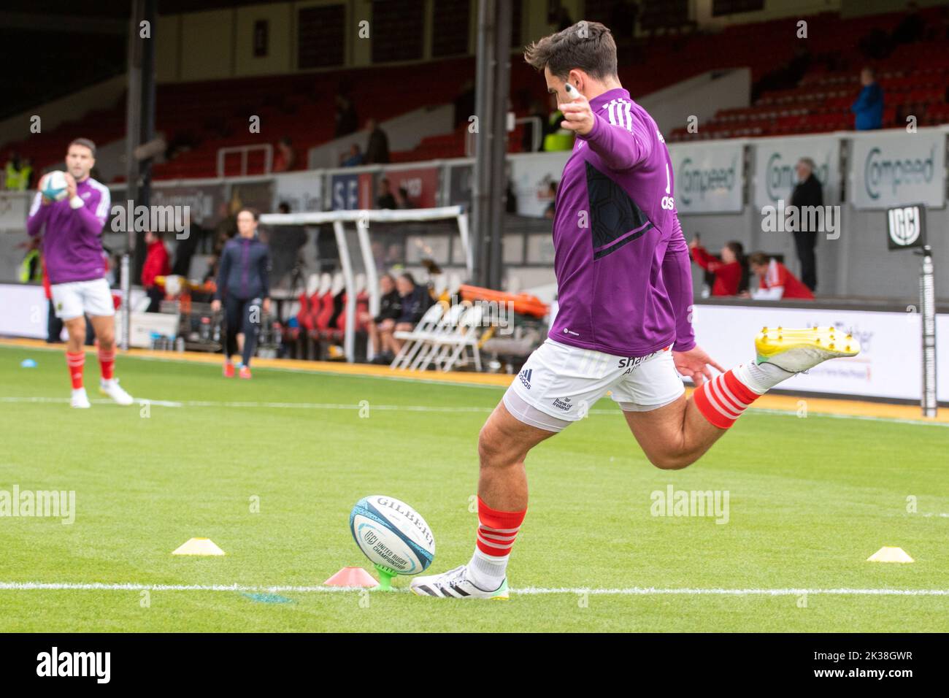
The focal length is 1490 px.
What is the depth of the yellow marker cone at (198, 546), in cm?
656.2
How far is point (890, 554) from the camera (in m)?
6.723
